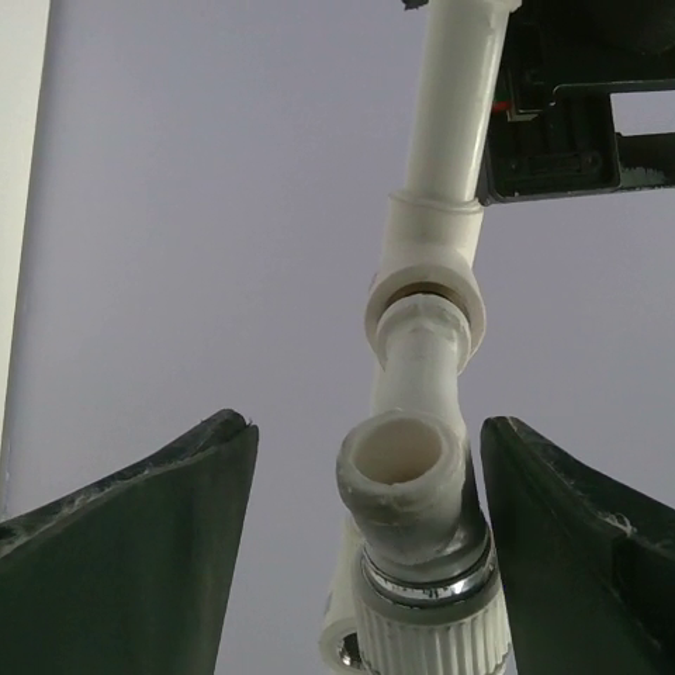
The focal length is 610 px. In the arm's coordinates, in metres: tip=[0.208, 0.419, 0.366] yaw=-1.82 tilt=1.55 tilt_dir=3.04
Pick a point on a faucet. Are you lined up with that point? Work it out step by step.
Faucet: pixel (412, 485)
Spot straight below the gripper: left of the picture
Offset right in the picture: about 0.028 m
Offset up in the picture: about 0.040 m
Picture right, in the arm's axes = (cos(yaw), sin(yaw)) = (cos(-1.82), sin(-1.82)) = (-0.247, -0.969)
Picture up, in the arm's axes = (-sin(yaw), cos(yaw)) = (0.969, -0.247)
Move = offset right * picture right + offset up * picture up = 0.028 * (-0.247, -0.969) + 0.040 * (0.969, -0.247) = (0.032, -0.037) m
Goal = tip + move = (0.208, 0.419) + (0.032, -0.037) = (0.240, 0.382) m
Distance to move = sqrt(0.032^2 + (-0.037)^2) = 0.049 m
Lined up (within 0.02 m)? 0.049 >= 0.02, so no
